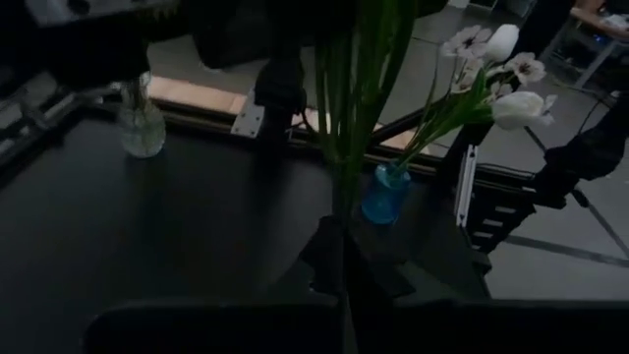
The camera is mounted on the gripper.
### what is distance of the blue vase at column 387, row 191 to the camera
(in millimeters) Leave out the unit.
474

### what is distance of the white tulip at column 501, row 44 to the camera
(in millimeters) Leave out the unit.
407

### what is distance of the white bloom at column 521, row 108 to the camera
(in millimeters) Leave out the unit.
274

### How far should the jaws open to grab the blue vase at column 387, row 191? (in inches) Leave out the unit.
2.2

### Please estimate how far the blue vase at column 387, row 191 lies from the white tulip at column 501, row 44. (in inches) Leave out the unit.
9.5

